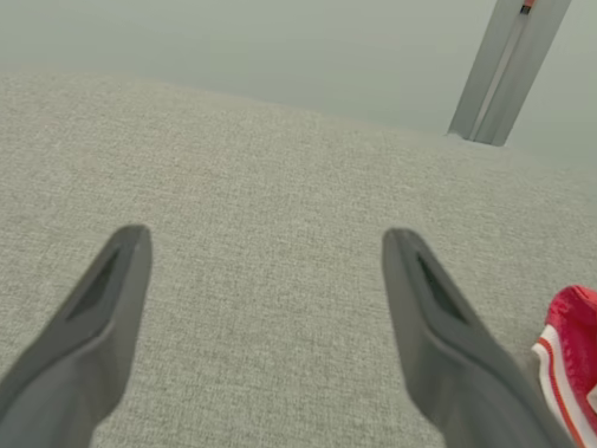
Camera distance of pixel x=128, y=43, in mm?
About 744 mm.

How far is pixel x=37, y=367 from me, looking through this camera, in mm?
About 71 mm.

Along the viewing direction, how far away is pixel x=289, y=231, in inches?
About 12.3 in.

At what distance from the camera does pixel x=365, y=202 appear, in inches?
About 13.8 in.

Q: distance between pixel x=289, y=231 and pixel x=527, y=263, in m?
About 0.133 m.

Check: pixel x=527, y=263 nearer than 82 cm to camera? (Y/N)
Y.

